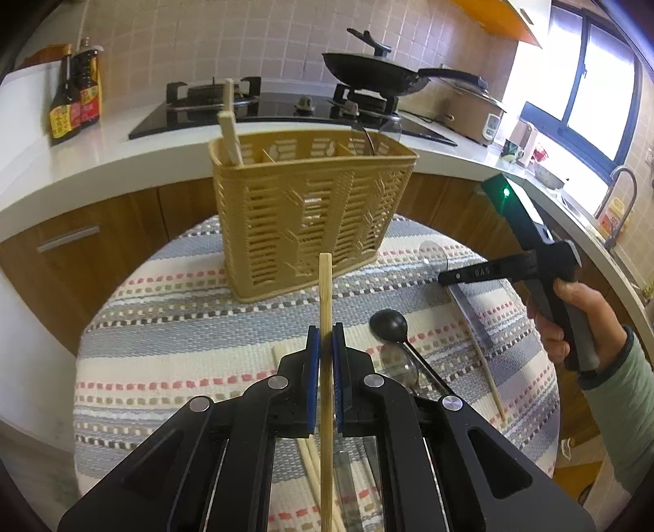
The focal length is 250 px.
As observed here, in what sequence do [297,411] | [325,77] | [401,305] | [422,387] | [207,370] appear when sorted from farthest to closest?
[325,77]
[401,305]
[422,387]
[207,370]
[297,411]

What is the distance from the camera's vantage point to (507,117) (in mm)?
859

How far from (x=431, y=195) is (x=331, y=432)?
546mm

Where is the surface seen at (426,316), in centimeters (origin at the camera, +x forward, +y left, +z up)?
(26.9, -11.3, -5.2)

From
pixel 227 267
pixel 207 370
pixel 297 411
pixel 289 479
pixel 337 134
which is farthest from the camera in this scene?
pixel 227 267

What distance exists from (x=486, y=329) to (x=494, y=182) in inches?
7.22

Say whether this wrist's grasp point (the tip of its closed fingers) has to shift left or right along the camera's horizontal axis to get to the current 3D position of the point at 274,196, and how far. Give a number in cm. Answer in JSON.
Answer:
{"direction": "left", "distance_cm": 3.7}

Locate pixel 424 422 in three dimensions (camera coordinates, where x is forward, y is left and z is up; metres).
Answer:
(0.063, -0.030, -0.046)

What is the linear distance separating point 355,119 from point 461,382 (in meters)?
0.487

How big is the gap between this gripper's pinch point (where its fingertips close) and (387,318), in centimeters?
12.1

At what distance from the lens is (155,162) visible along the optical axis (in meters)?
0.229

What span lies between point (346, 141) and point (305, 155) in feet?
0.159

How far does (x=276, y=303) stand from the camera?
9.77 inches

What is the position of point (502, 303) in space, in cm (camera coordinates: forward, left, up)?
(30.6, -26.0, -4.9)

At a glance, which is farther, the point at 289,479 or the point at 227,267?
the point at 227,267

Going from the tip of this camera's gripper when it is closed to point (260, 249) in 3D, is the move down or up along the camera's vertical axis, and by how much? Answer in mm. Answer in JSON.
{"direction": "up", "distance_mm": 52}

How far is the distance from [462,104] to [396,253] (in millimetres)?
965

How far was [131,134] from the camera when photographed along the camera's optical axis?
9.74 inches

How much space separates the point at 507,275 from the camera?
0.181 m

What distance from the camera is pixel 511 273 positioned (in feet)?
0.585

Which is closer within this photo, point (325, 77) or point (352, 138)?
point (352, 138)

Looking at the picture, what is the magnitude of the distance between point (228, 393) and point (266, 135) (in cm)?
22.3

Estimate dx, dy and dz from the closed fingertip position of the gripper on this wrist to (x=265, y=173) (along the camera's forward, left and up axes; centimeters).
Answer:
(1.9, 3.9, 9.7)

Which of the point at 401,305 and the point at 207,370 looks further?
the point at 401,305

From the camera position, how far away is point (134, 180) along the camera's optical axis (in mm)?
227

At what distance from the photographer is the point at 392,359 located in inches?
8.94

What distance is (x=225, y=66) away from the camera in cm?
55.3
